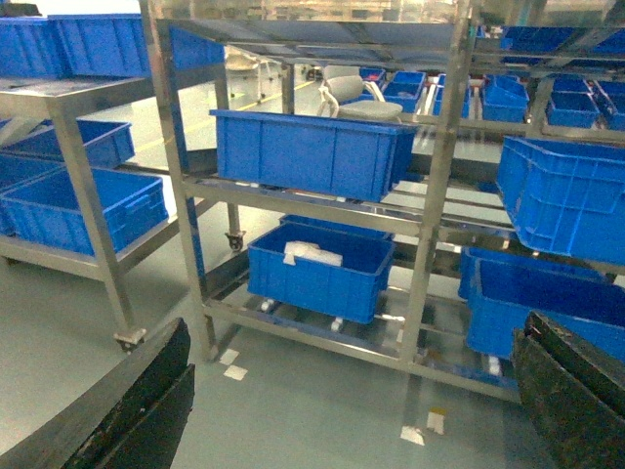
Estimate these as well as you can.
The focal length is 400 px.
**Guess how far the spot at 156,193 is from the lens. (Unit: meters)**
~1.395 m

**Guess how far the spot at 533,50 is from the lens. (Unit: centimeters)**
~85.5 cm

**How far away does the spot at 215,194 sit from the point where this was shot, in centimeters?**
~101.1 cm

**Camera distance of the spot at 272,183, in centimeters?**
~100.1 cm

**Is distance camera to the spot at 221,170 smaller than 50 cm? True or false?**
False

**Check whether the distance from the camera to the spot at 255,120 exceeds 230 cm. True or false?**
False

